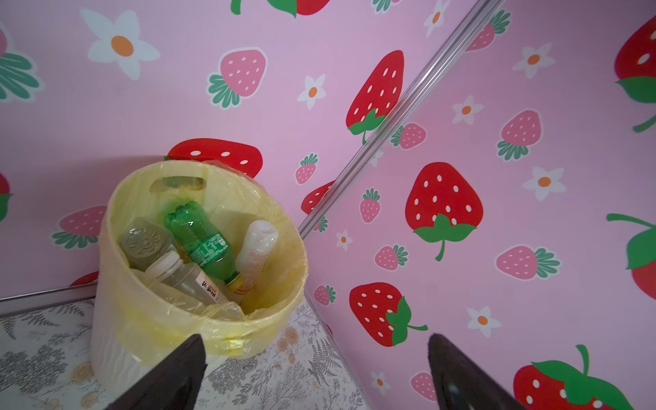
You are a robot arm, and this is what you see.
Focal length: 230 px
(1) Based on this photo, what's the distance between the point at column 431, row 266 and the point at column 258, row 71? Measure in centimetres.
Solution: Approx. 55.1 centimetres.
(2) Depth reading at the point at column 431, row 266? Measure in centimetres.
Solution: Approx. 58.1 centimetres.
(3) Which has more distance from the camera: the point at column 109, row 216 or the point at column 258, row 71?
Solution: The point at column 258, row 71.
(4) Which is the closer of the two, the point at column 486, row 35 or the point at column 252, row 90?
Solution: The point at column 252, row 90.
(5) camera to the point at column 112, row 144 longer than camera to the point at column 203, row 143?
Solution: No.
